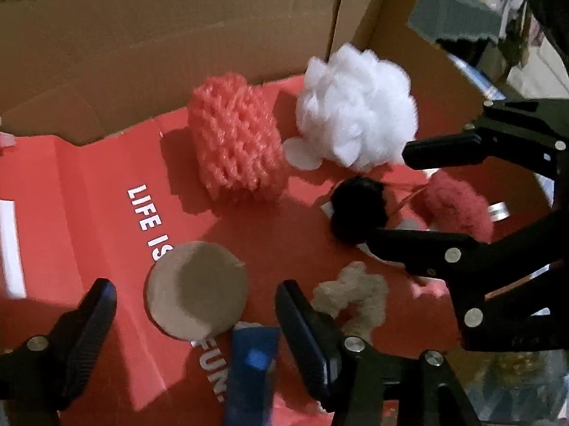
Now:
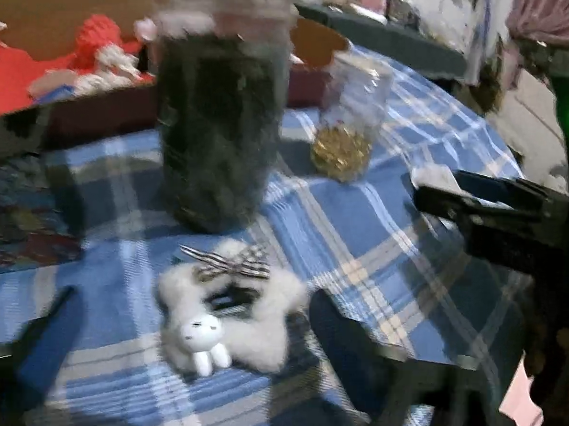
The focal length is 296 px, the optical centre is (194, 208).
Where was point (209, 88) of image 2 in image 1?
out of view
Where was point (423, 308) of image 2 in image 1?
out of view
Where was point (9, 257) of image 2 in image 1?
out of view
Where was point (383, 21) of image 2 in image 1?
out of view
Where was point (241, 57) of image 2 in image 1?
out of view
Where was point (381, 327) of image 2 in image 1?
out of view
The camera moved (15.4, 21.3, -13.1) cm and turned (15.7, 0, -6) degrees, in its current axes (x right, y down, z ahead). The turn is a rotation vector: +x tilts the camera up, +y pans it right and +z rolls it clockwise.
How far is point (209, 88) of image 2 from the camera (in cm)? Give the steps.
Same point in image 1: out of view, so can't triangulate
Depth by eye ≈ 9.7 cm
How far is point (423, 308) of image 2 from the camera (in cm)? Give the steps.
Same point in image 1: out of view, so can't triangulate
Depth by eye ≈ 11.2 cm
